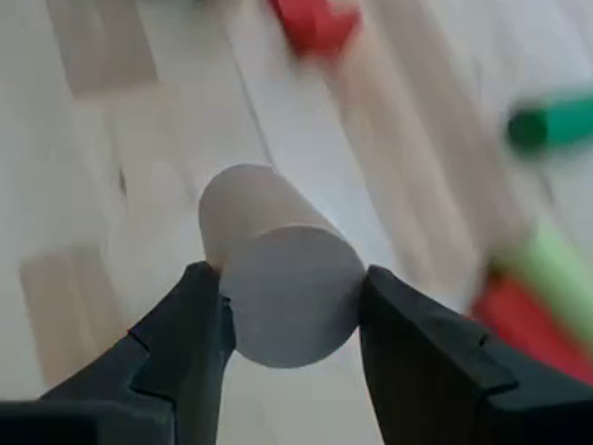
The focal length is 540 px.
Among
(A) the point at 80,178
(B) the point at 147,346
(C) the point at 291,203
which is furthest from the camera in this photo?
(A) the point at 80,178

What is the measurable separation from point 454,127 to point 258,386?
0.180 m

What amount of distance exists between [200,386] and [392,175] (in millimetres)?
231

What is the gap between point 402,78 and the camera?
315mm

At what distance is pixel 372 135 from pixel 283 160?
0.177ft

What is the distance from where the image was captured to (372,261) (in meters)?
0.280

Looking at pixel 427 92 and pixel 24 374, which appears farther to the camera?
pixel 427 92

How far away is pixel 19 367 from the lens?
0.225m

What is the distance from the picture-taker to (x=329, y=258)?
10.2cm

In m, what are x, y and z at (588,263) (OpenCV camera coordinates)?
(0.158, 0.022, 0.311)

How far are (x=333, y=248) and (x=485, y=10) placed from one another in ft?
0.987

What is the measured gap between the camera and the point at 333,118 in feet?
0.973

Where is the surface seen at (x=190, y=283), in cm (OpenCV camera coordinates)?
(-1.9, 1.1, 9.6)

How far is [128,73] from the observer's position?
0.273 m

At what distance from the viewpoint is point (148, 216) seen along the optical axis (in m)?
0.256

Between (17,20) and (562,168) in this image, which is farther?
(562,168)

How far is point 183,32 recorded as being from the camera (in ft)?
0.945

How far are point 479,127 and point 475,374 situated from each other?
27.6cm

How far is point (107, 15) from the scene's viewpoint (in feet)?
0.916

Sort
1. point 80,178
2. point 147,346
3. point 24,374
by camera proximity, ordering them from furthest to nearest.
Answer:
1. point 80,178
2. point 24,374
3. point 147,346

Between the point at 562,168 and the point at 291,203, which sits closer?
the point at 291,203

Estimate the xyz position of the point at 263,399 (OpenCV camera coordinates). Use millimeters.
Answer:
(-16, 80, 248)

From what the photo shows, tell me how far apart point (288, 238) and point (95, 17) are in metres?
0.237
